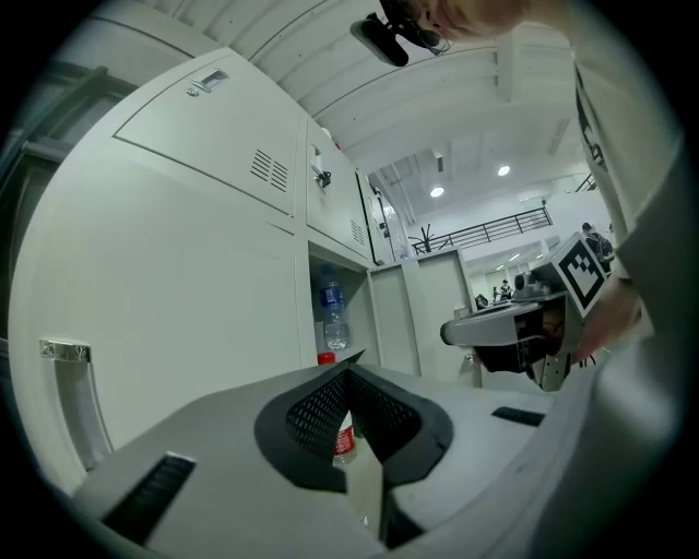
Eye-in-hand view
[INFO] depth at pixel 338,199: 0.40 m
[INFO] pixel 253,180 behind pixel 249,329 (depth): 0.04 m
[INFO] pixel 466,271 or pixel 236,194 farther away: pixel 466,271
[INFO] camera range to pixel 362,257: 0.45 m
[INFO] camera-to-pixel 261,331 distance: 0.16 m
